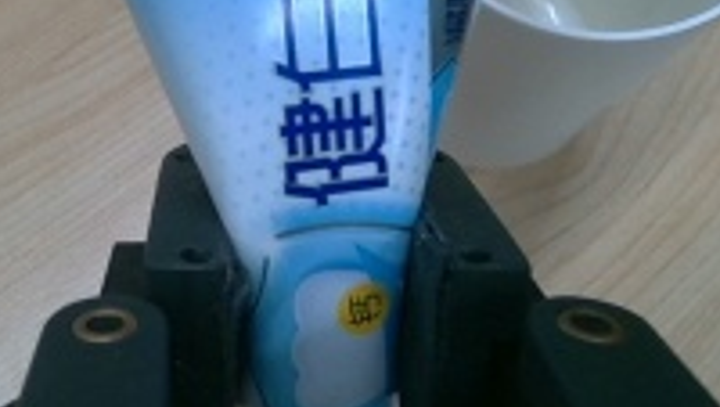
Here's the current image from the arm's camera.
The depth at point column 243, row 217 is 8 centimetres.
Along the camera's viewing axis, point column 221, row 232 is 8 centimetres out.
Measured from the camera, point column 599, row 23 is 24 centimetres away.
The camera's distance to point column 534, row 48 comes out to 16 centimetres.
